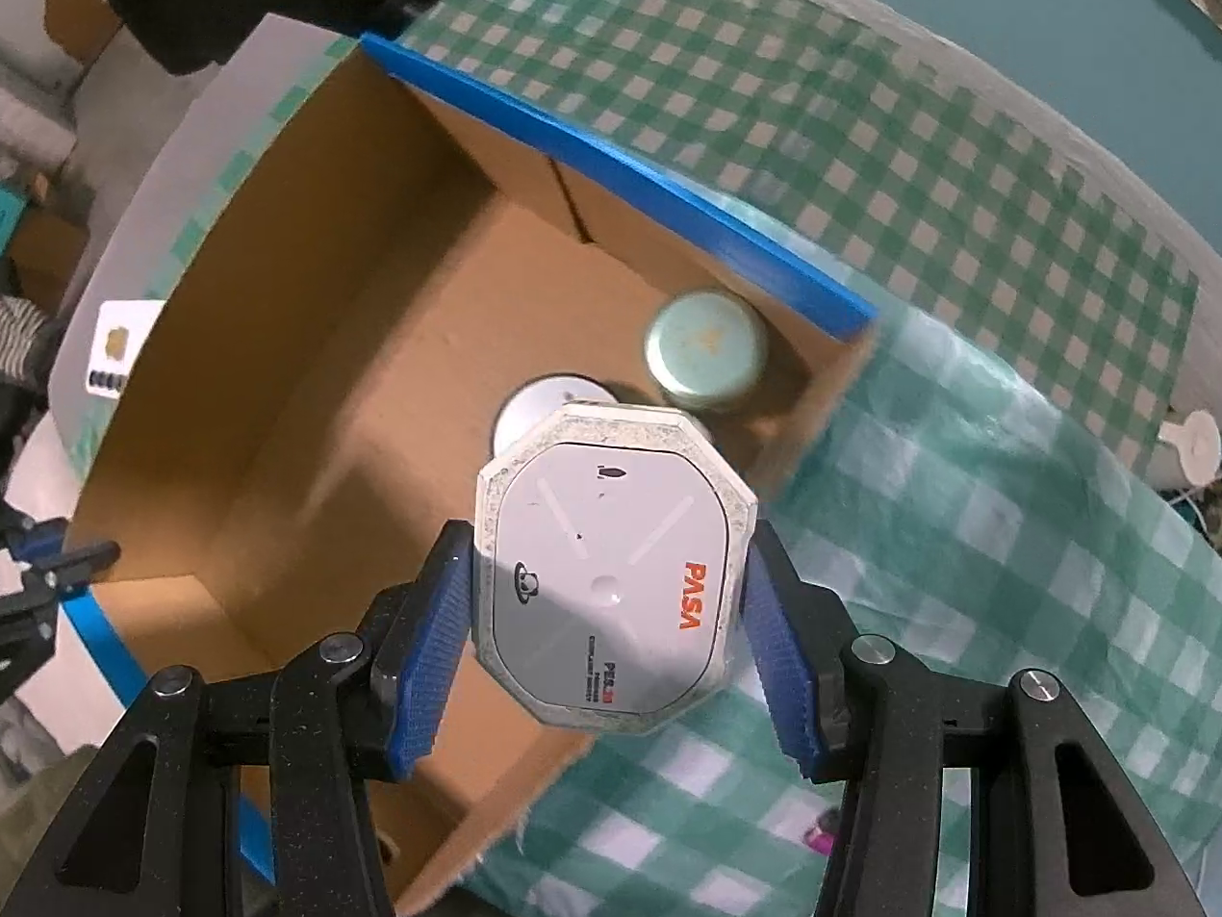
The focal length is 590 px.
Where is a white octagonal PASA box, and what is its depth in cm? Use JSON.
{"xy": [612, 525], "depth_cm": 10.4}
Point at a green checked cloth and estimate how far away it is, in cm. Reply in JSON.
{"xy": [762, 95], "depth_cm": 64.3}
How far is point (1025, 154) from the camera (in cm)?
57.2
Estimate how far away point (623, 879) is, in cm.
22.9
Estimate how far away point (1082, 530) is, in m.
0.224
